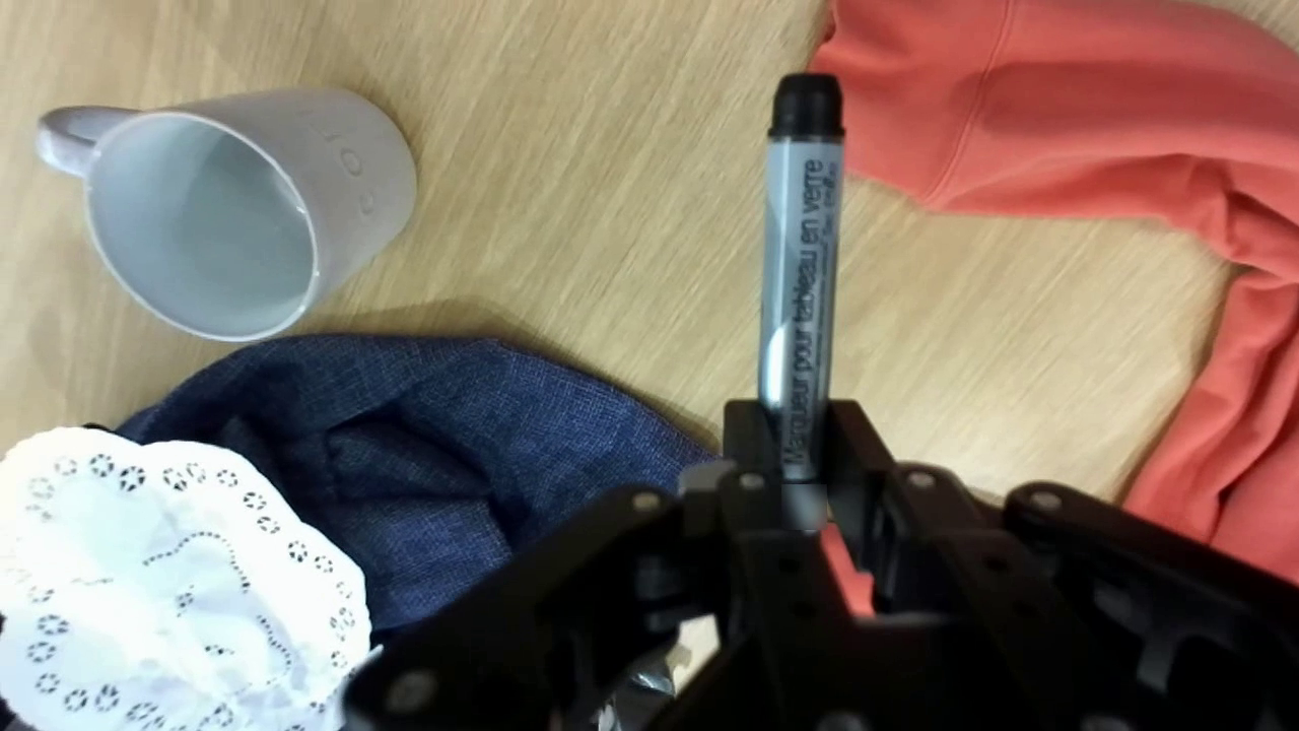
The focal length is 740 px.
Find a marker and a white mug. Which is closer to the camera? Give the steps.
Marker: at (805, 138), depth ≈ 14.8 cm
White mug: at (250, 186), depth ≈ 34.4 cm
Compare the depths: 14.8 < 34.4
Closer: marker
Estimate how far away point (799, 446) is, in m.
0.161
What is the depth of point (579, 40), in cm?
35.6
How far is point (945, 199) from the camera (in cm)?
36.1
